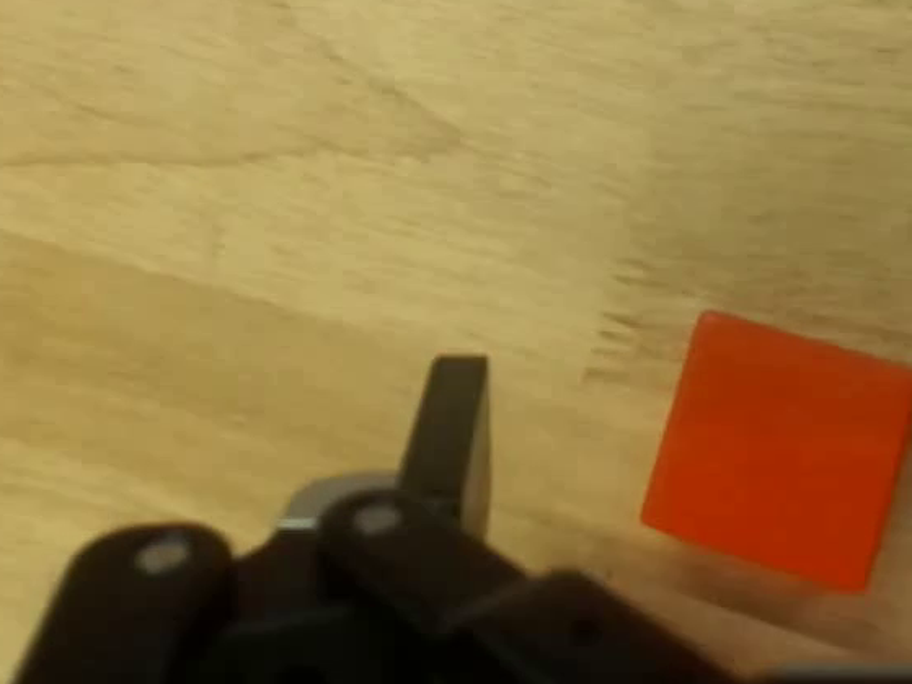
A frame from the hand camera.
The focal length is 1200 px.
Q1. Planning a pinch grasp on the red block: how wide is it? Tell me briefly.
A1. To grasp the red block, the gripper must open about 3.3 cm.

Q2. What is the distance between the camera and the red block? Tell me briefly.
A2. Measured from the camera, the red block is 16.6 cm away.

